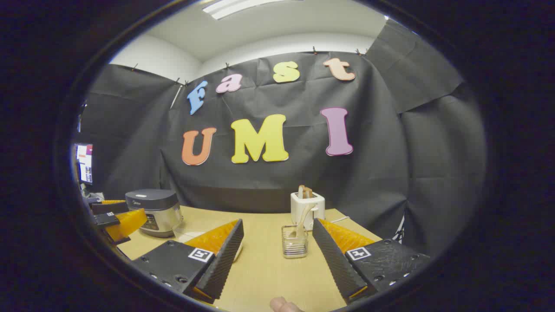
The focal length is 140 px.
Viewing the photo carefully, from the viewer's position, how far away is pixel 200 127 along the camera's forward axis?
95.9 centimetres

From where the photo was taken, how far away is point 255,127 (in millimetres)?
845

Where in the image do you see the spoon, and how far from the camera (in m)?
(300, 223), 0.401 m

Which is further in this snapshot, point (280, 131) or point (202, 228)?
point (280, 131)

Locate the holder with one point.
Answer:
(295, 241)

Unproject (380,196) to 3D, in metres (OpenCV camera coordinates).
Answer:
(0.601, 0.174, 0.638)

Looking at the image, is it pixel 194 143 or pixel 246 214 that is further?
pixel 194 143

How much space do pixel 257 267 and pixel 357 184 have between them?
686mm

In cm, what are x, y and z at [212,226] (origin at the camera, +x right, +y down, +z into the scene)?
(-29.9, 31.5, 59.2)

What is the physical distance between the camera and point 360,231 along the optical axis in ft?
1.47

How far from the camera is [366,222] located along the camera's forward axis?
2.128 feet

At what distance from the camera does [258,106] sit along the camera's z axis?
858 mm

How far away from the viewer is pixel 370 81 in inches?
24.20

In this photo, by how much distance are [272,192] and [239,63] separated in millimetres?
1287

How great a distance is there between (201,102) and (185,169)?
0.67 meters

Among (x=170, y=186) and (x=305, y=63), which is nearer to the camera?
(x=305, y=63)

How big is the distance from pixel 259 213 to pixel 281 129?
1.922 ft

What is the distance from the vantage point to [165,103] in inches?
39.28

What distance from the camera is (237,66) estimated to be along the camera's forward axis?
0.95 meters
